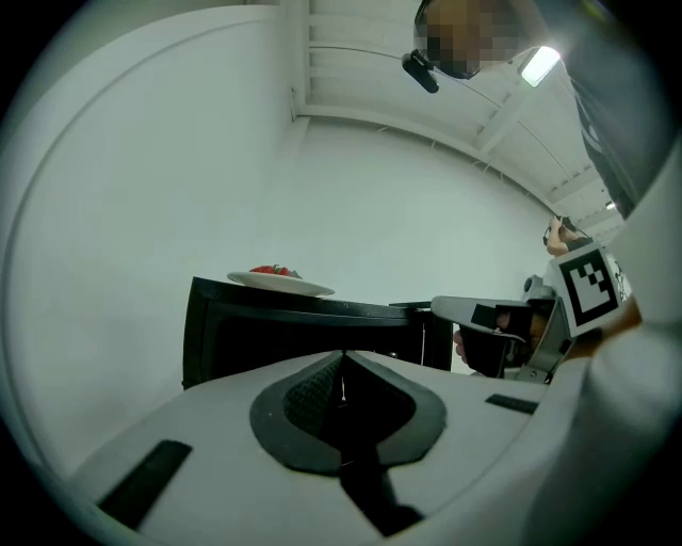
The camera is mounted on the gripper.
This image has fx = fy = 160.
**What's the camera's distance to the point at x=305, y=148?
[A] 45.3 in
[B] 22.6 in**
[A] 45.3 in

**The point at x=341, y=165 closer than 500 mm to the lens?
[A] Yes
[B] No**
[B] No

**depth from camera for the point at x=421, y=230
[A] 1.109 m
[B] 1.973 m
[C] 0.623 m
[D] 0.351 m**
[A] 1.109 m

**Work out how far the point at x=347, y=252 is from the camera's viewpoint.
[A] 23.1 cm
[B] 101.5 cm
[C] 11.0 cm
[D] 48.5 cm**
[B] 101.5 cm

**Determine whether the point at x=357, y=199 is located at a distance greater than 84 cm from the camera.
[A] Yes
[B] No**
[A] Yes

